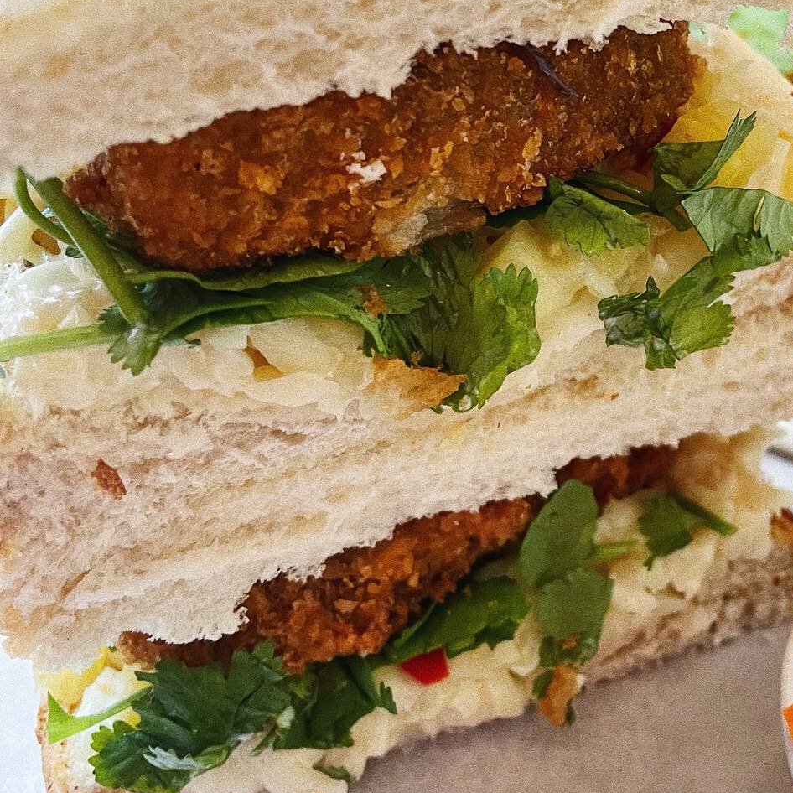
Give me the depth of the crispy fried cutlet at (390, 155). about 20.7cm
